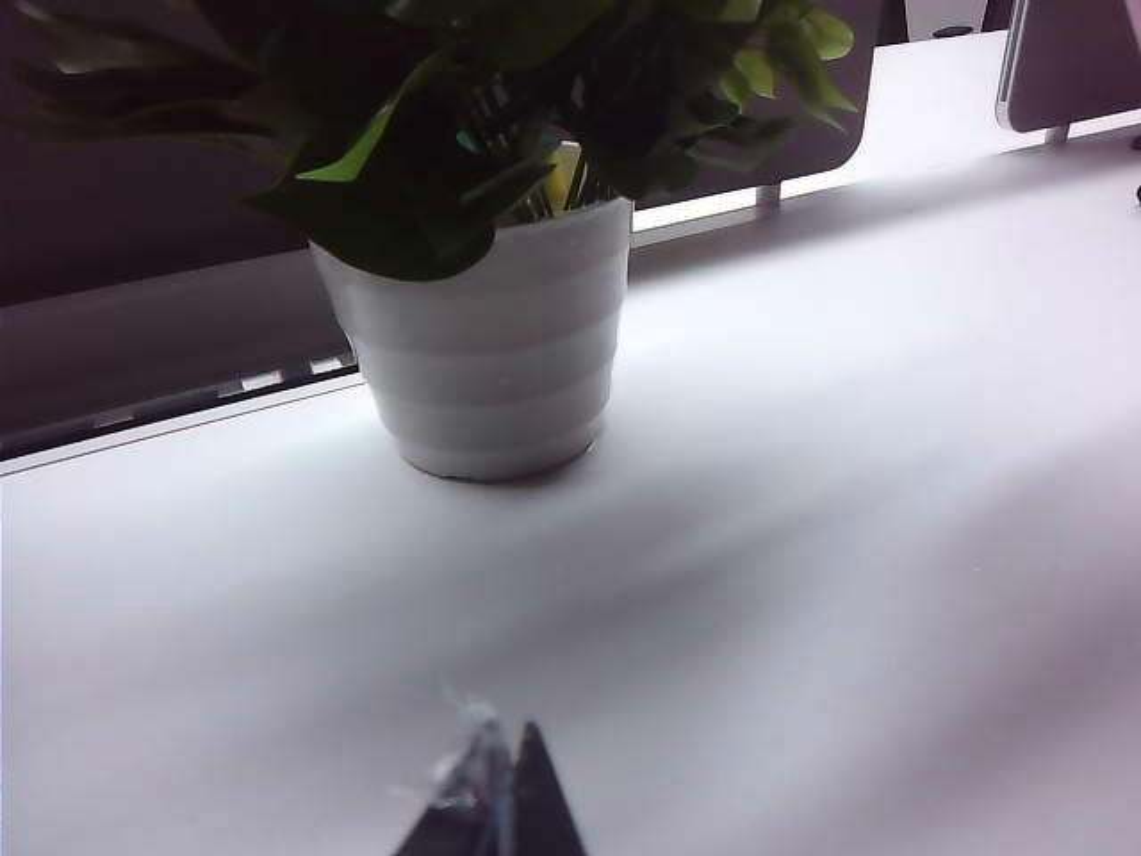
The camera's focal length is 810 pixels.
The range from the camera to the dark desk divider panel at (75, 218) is 47.4 centimeters.
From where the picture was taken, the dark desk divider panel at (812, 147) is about 71.7 centimeters away.
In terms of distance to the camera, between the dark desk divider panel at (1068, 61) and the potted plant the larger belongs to the dark desk divider panel.
